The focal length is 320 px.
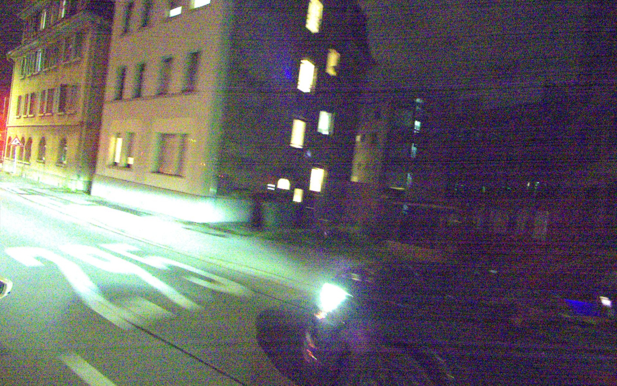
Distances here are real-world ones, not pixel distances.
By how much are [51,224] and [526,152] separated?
53.8 meters

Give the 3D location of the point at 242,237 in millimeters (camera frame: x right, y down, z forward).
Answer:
(-1963, 1000, 9217)

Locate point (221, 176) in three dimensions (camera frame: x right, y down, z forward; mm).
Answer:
(-3338, -930, 12000)

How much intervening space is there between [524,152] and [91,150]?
170ft

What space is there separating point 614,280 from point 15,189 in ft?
71.4

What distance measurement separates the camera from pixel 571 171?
21603mm

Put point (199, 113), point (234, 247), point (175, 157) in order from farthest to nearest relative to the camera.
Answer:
point (175, 157) → point (199, 113) → point (234, 247)

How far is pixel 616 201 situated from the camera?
13586 millimetres

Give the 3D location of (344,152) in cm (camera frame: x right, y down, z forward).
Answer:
(207, -284, 1905)

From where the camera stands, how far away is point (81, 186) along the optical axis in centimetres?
1861

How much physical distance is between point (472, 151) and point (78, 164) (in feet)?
177

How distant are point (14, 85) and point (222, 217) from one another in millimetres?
28923

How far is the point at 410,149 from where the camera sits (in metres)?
34.4

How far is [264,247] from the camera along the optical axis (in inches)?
322

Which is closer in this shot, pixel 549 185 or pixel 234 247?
pixel 234 247

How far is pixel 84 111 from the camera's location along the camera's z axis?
721 inches

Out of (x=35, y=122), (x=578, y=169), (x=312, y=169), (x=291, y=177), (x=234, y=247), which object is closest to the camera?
(x=234, y=247)

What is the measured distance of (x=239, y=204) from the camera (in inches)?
502

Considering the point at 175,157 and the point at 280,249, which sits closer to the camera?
the point at 280,249

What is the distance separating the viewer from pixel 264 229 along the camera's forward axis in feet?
37.7

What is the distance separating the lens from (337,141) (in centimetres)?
1832

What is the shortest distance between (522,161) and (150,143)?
49.8 meters

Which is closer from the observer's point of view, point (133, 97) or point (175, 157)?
point (175, 157)
